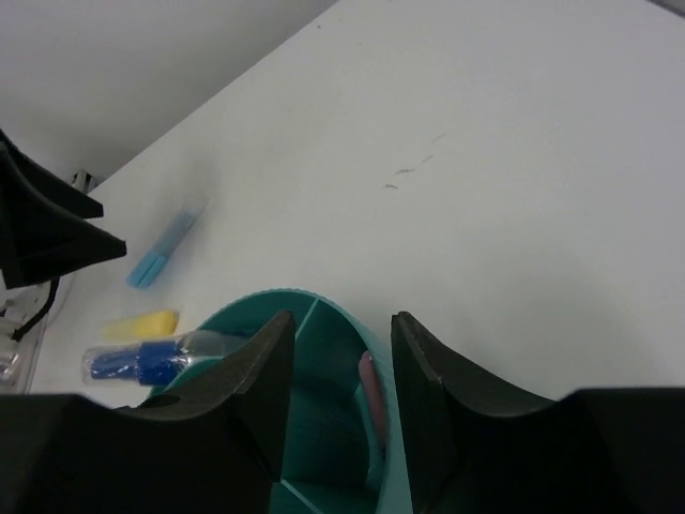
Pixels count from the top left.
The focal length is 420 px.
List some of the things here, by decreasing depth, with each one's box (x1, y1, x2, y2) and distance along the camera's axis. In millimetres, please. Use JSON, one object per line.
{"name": "light blue marker", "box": [126, 207, 203, 289], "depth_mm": 446}
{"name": "yellow marker", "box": [103, 309, 179, 341], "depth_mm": 388}
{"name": "blue clear plastic tube", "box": [81, 331, 248, 387], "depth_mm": 208}
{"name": "teal cup", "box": [199, 290, 412, 514], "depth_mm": 198}

